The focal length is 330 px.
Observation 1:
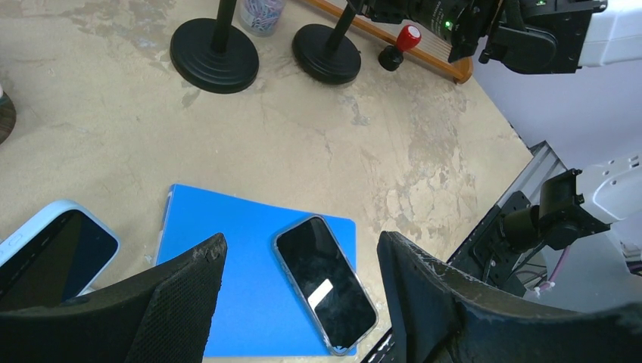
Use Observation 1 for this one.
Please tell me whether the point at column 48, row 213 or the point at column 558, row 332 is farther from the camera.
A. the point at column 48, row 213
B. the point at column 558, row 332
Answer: A. the point at column 48, row 213
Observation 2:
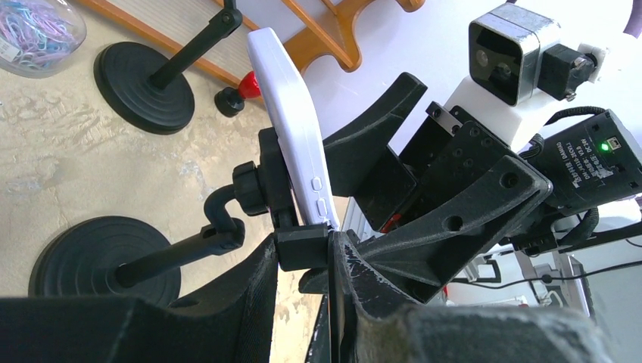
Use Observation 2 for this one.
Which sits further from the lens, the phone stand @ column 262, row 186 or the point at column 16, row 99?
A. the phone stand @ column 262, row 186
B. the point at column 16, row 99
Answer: B. the point at column 16, row 99
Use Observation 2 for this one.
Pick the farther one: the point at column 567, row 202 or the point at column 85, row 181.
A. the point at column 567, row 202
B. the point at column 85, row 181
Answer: B. the point at column 85, row 181
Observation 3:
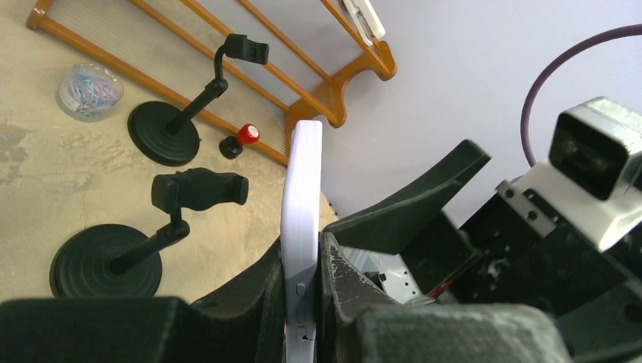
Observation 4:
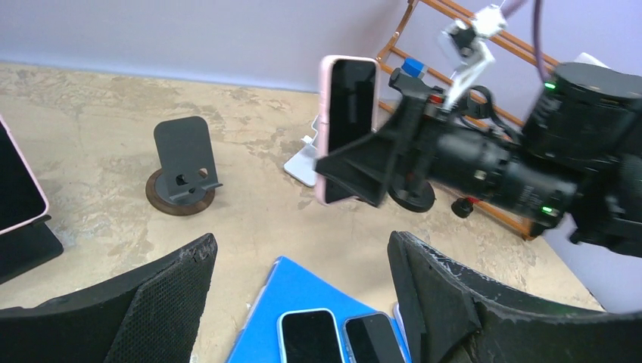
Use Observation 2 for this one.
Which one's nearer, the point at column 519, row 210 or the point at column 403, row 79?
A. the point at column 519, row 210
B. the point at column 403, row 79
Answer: A. the point at column 519, row 210
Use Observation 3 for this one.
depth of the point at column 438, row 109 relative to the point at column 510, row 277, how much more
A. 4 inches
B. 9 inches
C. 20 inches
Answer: C. 20 inches
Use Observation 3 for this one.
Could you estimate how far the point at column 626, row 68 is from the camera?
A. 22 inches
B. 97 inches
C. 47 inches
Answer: A. 22 inches
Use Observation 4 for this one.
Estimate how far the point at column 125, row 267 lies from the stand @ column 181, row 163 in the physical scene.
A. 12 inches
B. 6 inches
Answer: B. 6 inches
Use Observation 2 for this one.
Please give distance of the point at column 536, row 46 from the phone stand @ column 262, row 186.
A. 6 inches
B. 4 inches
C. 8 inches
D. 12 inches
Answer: A. 6 inches
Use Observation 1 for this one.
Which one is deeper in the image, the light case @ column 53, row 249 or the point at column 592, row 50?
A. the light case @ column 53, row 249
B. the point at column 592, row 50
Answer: B. the point at column 592, row 50
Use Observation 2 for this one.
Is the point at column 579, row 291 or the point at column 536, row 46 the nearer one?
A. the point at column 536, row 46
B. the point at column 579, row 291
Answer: A. the point at column 536, row 46
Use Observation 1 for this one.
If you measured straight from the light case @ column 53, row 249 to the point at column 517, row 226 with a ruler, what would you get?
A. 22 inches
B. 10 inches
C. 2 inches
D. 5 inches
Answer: A. 22 inches
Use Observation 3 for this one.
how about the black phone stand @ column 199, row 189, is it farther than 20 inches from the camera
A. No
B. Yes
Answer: A. No
